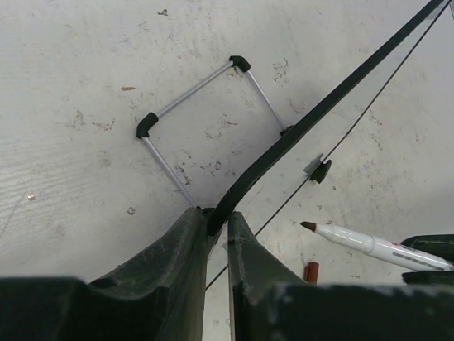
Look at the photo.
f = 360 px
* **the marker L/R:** Right
